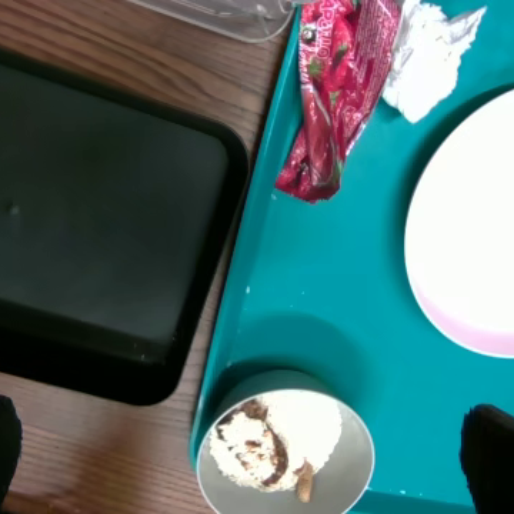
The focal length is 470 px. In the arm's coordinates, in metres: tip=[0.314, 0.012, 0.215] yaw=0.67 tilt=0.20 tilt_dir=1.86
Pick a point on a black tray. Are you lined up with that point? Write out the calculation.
Black tray: pixel (14, 199)
Where the gripper would land: (216, 222)
Offset right in the picture ≈ -0.128 m
Offset up in the picture ≈ 0.015 m
Picture right, in the arm's axes = (cos(yaw), sin(yaw)) = (cos(0.67), sin(0.67)) = (0.784, 0.621)
Picture up, in the arm's axes = (-sin(yaw), cos(yaw)) = (-0.621, 0.784)
Move = offset right * picture right + offset up * picture up = -0.128 * (0.784, 0.621) + 0.015 * (-0.621, 0.784) = (-0.110, -0.068) m
Target = tip + move = (0.314, 0.012) + (-0.110, -0.068) = (0.204, -0.056) m
Distance to move = sqrt((-0.110)^2 + (-0.068)^2) = 0.129 m
Lined up (within 0.02 m)? 0.129 >= 0.02, so no
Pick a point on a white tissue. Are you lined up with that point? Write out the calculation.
White tissue: pixel (433, 42)
Where the gripper would land: (216, 222)
Offset right in the picture ≈ 0.117 m
Offset up in the picture ≈ 0.105 m
Picture right, in the arm's axes = (cos(yaw), sin(yaw)) = (cos(0.67), sin(0.67)) = (0.784, 0.621)
Picture up, in the arm's axes = (-sin(yaw), cos(yaw)) = (-0.621, 0.784)
Move = offset right * picture right + offset up * picture up = 0.117 * (0.784, 0.621) + 0.105 * (-0.621, 0.784) = (0.027, 0.155) m
Target = tip + move = (0.314, 0.012) + (0.027, 0.155) = (0.341, 0.167) m
Distance to move = sqrt(0.027^2 + 0.155^2) = 0.157 m
Lined up (within 0.02 m)? 0.157 >= 0.02, so no
